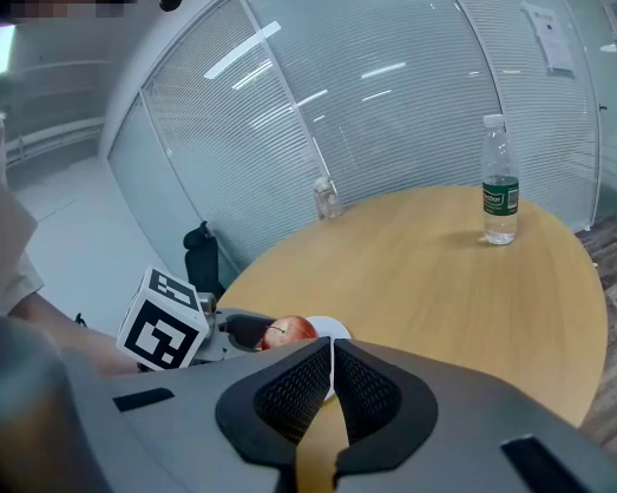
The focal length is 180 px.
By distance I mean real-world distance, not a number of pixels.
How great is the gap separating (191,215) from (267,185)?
2.514 ft

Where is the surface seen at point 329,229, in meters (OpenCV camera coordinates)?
(0.082, -0.067, 0.690)

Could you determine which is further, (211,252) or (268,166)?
(211,252)

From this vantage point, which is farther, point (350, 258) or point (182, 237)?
point (182, 237)

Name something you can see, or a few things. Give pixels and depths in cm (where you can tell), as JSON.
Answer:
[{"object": "water bottle", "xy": [498, 195]}, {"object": "apple", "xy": [289, 330], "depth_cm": 21.2}]

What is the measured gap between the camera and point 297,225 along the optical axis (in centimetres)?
113.8

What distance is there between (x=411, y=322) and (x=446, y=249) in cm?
18.4

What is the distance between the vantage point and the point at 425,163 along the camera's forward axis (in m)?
0.75

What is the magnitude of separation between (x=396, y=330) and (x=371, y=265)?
0.570 ft

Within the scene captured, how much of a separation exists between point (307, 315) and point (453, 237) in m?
0.35

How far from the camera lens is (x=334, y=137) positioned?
827mm

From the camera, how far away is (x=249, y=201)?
1.15 m

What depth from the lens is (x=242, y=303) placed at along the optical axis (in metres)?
0.48

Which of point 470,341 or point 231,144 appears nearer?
point 470,341

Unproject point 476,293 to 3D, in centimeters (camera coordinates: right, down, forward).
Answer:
(23.8, 6.8, 18.6)

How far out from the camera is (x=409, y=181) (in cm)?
81.4

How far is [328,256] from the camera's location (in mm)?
496

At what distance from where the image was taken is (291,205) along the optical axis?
108.0cm
